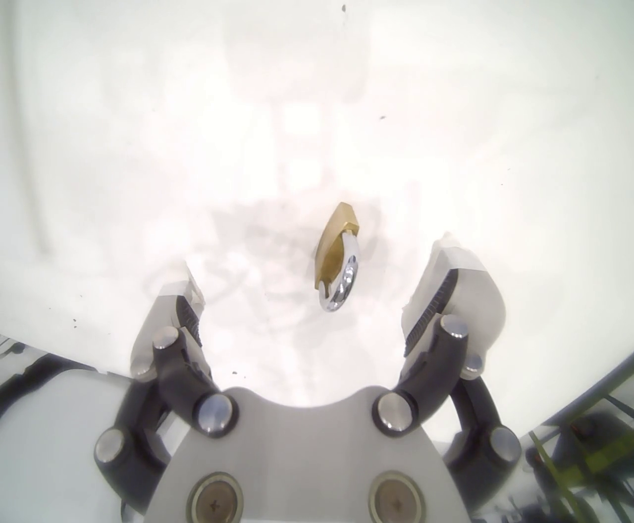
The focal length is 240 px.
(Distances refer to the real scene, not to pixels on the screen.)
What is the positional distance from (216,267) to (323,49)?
146 millimetres

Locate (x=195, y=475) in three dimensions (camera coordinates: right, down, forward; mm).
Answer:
(-25, 48, 48)

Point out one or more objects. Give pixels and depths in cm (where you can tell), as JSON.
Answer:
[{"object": "silver shackle", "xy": [343, 286], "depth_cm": 10.3}, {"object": "brass padlock", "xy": [334, 242]}]

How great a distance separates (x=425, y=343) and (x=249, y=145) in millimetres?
128

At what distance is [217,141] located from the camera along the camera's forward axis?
0.13m

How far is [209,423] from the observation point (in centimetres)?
5.5

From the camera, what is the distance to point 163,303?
9.3 centimetres

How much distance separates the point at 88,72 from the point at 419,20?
6.63 inches

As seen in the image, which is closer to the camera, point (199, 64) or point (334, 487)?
point (334, 487)

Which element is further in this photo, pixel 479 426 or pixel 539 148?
pixel 539 148

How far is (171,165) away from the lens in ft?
0.45

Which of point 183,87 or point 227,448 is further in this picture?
point 183,87

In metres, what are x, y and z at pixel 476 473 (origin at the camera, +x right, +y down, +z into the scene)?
(0.042, 0.057, 0.056)

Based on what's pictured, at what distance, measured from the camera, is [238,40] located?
109 millimetres

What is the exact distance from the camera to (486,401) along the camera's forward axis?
0.07 meters

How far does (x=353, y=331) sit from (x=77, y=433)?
36.3 cm

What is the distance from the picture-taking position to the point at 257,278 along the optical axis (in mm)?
176

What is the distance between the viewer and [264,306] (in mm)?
189
